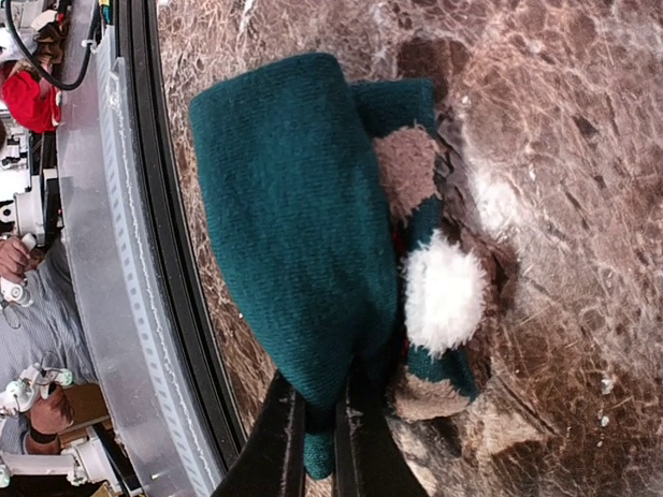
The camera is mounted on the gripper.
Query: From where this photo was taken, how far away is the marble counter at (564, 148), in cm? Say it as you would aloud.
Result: Six centimetres
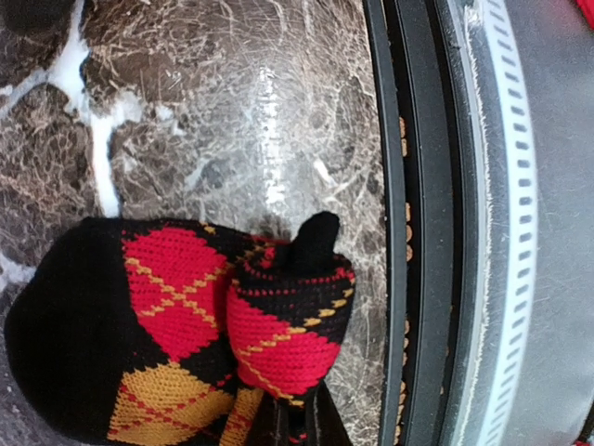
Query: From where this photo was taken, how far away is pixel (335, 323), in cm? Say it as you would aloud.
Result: Eight centimetres
